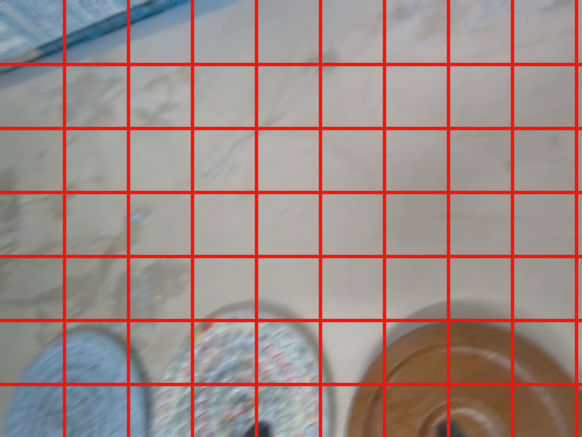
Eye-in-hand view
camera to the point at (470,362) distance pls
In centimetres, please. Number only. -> 14.8
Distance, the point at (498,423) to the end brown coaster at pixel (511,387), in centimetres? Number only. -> 1.6
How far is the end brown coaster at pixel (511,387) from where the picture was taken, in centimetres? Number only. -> 13.8
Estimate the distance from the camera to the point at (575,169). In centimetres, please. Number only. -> 15.7
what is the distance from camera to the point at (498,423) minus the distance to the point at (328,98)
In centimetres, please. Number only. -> -8.9
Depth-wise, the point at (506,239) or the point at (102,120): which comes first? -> point at (506,239)
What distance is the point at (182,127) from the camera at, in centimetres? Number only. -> 27.3
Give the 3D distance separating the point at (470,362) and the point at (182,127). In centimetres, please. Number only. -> 23.2
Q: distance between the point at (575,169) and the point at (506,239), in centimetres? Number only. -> 4.7
